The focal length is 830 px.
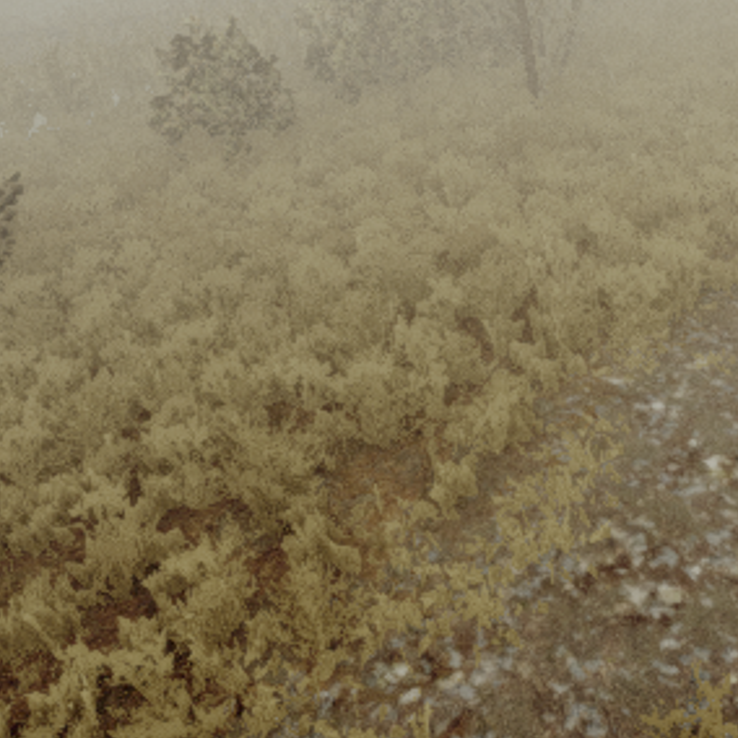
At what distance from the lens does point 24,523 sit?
6.95m

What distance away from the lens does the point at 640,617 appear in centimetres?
507

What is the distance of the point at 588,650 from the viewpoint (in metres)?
4.98

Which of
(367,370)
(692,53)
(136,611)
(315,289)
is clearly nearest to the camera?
(136,611)

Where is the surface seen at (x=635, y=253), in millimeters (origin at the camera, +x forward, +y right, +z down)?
(8264, 2730, -1211)

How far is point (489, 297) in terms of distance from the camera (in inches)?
300

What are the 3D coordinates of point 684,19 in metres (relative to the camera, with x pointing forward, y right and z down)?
(16.05, 6.65, -7.34)

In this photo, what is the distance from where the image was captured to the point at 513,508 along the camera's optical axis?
5.92 m

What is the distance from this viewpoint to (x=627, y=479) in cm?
598

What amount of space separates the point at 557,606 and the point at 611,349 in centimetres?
278

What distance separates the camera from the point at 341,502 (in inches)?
254

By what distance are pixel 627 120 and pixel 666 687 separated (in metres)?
9.10

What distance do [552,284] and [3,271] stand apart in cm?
760

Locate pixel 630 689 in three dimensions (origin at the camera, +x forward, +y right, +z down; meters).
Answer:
(4.73, 1.40, 1.64)

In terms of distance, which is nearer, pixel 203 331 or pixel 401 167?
pixel 203 331

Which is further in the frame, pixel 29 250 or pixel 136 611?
pixel 29 250

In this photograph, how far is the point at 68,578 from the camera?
643 cm

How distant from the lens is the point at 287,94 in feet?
45.1

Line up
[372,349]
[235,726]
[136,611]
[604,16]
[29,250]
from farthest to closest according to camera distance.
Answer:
1. [604,16]
2. [29,250]
3. [372,349]
4. [136,611]
5. [235,726]

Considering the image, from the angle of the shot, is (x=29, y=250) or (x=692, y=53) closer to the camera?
(x=29, y=250)

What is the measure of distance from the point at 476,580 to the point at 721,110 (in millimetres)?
8481

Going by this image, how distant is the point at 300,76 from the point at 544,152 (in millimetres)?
8240

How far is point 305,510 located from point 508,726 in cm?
197
